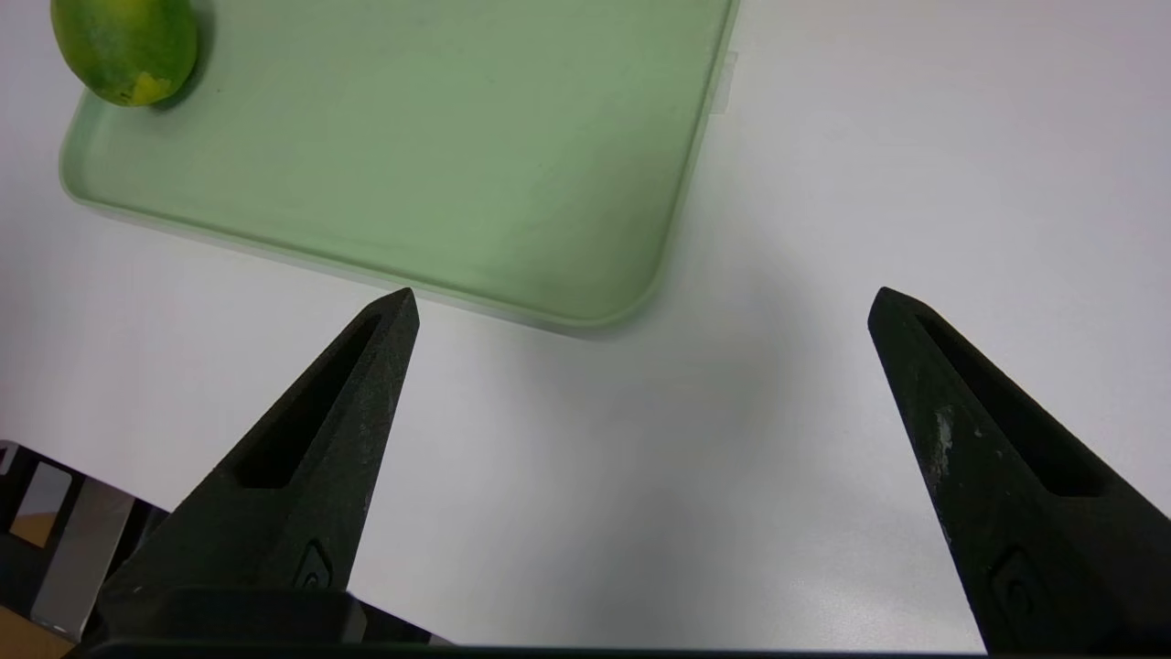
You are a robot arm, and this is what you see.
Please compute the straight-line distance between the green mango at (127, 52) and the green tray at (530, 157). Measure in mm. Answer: About 224 mm
